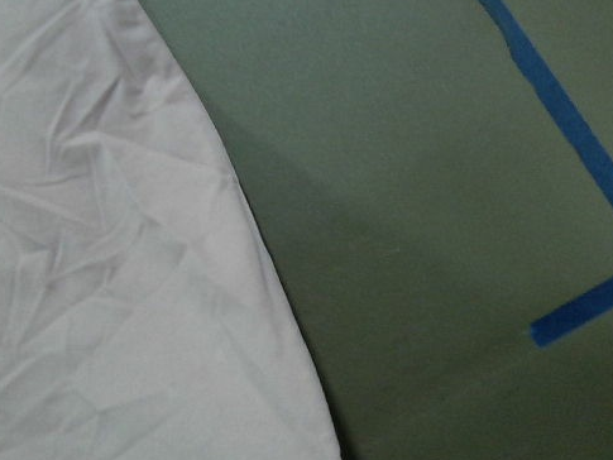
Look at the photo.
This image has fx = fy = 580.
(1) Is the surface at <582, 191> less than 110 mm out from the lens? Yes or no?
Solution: no
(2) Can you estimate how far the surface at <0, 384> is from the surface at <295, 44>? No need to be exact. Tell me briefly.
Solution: Approximately 213 mm.
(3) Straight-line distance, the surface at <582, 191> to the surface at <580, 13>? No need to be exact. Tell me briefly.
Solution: Roughly 79 mm.
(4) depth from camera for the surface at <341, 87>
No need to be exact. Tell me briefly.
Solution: 268 mm or so.
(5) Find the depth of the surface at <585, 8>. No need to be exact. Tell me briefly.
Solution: Estimated at 253 mm.
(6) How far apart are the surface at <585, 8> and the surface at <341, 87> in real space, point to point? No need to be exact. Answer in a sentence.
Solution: It comes to 111 mm.
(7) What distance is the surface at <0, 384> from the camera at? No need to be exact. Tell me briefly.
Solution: Close to 276 mm.
